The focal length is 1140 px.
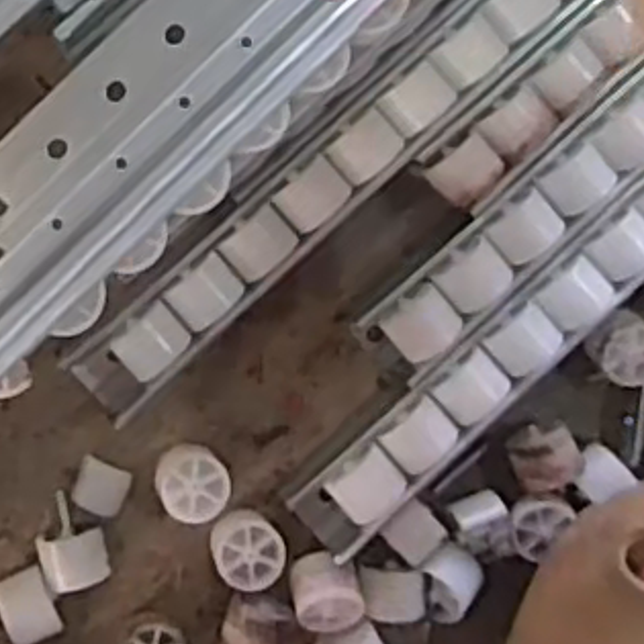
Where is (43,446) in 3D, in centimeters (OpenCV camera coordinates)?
(-14.2, 6.4, 58.4)

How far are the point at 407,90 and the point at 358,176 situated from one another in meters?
0.050

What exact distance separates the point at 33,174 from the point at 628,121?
0.299 metres

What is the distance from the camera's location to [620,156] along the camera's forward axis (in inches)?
23.43

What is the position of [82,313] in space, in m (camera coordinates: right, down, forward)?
(-0.098, -0.003, 0.461)

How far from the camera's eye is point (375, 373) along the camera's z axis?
2.038ft

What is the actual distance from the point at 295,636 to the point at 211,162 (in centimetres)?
28.1

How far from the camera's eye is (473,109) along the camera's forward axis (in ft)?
1.904

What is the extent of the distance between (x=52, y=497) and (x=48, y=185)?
0.182 meters

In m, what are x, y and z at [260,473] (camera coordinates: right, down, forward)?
(-0.034, 0.078, 0.617)

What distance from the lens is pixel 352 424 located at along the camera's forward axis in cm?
61.9

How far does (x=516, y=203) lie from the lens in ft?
1.941

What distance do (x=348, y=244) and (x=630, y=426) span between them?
0.180 metres

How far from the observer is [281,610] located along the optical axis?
1.996 ft

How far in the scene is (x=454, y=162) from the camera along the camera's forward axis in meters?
0.580

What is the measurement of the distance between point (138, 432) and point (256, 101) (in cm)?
20.6

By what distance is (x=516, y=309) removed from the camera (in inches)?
23.63

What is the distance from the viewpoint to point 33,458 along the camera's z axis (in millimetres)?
584
